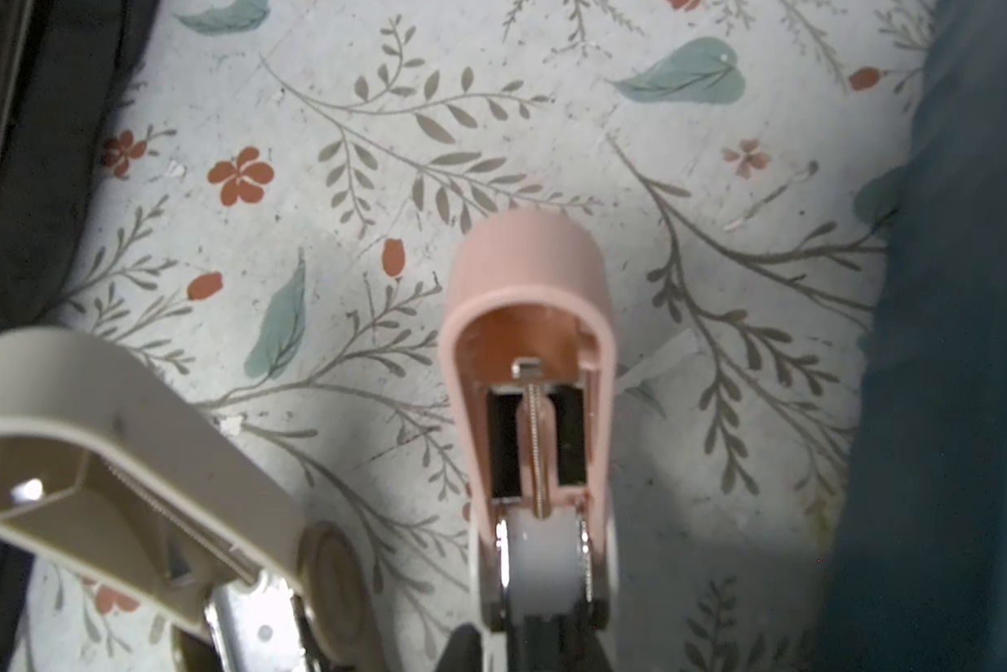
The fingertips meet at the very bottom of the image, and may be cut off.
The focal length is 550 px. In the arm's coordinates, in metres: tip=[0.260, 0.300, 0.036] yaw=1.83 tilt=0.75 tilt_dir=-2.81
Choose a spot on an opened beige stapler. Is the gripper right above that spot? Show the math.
Opened beige stapler: at (111, 449)
Where the gripper would land: (518, 654)
Error right in the image ~ -0.048 m
Error up in the image ~ 0.029 m
Image right, in the arm's axes = (cos(yaw), sin(yaw)) = (cos(1.83), sin(1.83)) = (-0.256, 0.967)
Image up, in the arm's axes = (-sin(yaw), cos(yaw)) = (-0.967, -0.256)
Move = error right * image right + error up * image up = -0.048 * (-0.256, 0.967) + 0.029 * (-0.967, -0.256) = (-0.016, -0.054) m
New position = tip + move = (0.260, 0.300) + (-0.016, -0.054) = (0.244, 0.246) m
Length of the move = sqrt((-0.016)**2 + (-0.054)**2) = 0.056 m
Lined up (within 0.02 m)? 0.056 >= 0.02, so no
